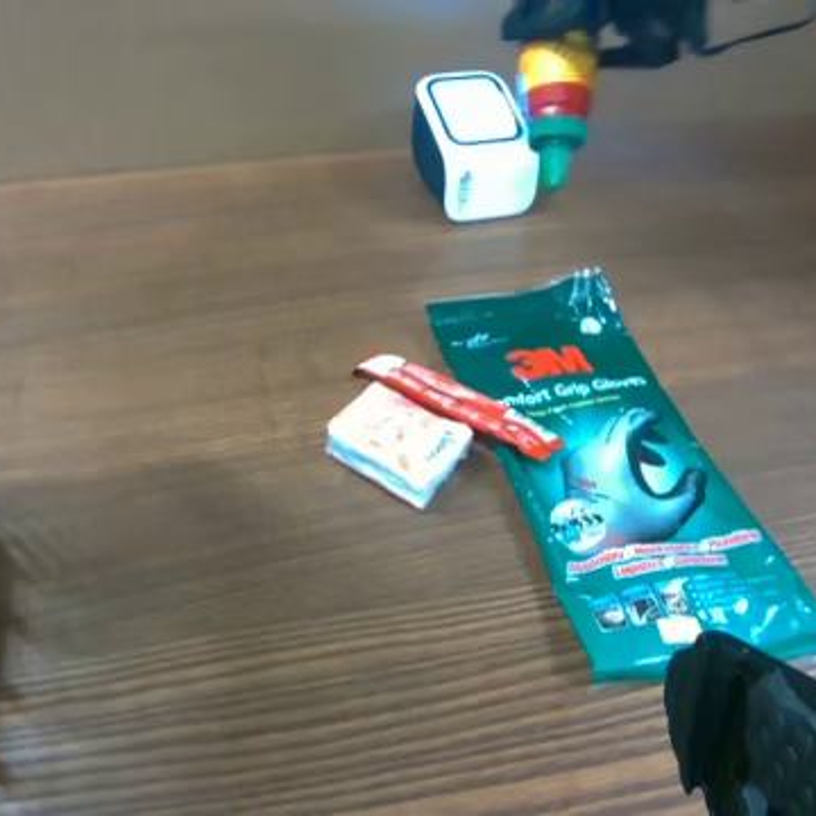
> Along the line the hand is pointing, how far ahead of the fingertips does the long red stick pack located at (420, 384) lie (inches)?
14.7 inches
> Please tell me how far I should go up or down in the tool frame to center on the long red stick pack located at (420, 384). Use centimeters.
Down 12.6 centimeters
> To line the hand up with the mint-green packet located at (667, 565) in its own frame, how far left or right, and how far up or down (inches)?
Right 6.9 inches and down 6.8 inches
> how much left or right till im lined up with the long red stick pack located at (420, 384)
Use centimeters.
Right 5.5 centimeters
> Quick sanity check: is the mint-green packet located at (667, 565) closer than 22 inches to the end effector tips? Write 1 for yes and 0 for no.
1
